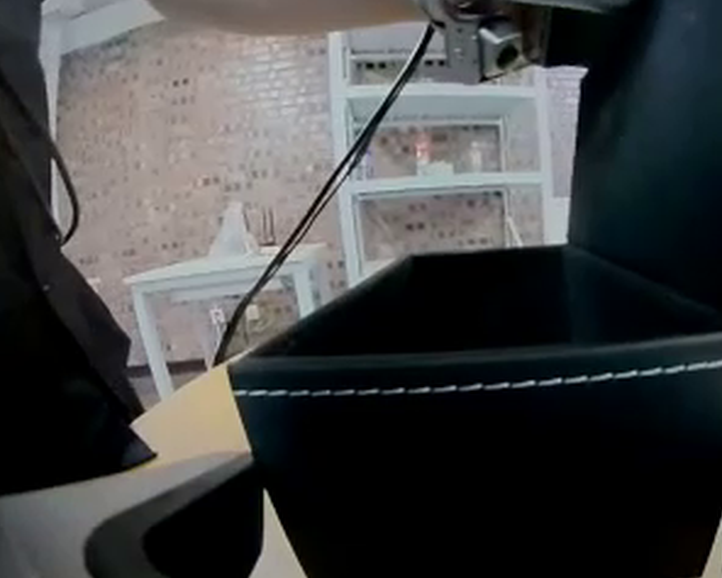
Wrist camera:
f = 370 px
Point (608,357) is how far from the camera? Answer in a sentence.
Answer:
Point (608,357) sits 2.2 inches from the camera.
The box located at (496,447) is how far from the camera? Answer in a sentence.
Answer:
The box located at (496,447) sits 2.7 inches from the camera.
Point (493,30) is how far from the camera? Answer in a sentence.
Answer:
Point (493,30) sits 7.0 inches from the camera.
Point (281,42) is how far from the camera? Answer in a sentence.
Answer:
Point (281,42) sits 85.6 inches from the camera.
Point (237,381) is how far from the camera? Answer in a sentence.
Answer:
Point (237,381) sits 3.6 inches from the camera.
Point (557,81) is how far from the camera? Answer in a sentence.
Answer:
Point (557,81) sits 79.6 inches from the camera.
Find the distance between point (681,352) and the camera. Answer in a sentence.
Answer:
The distance between the lens and point (681,352) is 2.0 inches.
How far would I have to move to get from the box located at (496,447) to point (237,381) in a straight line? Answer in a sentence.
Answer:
Going straight from the box located at (496,447) to point (237,381) covers 2.4 inches.
